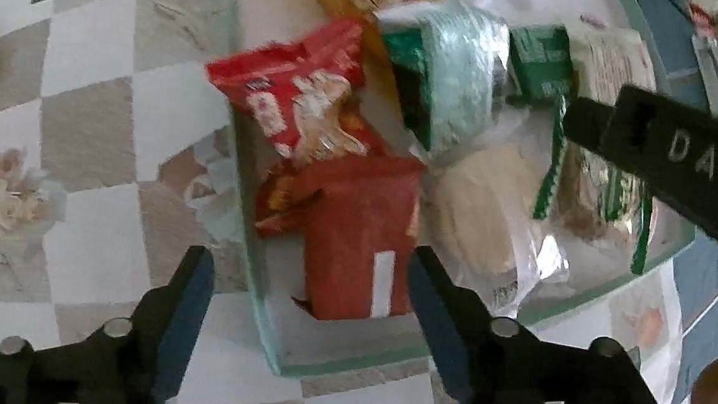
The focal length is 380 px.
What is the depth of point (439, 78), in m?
0.145
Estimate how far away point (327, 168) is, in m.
0.145
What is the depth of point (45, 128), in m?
0.190
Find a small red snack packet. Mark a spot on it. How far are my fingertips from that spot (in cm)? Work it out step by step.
Where the fingertips would meet: pixel (307, 255), depth ≈ 13.1 cm
Small red snack packet: pixel (363, 215), depth ≈ 14.1 cm
Forward = object depth - fingertip depth = 14.1 - 13.1 = 1.0 cm
Right of the fingertips ≈ 2.1 cm
Down from the fingertips ≈ -1.2 cm
Distance = √(forward² + right² + down²) = √(1.0² + 2.1² + (-1.2)²) = 2.6 cm
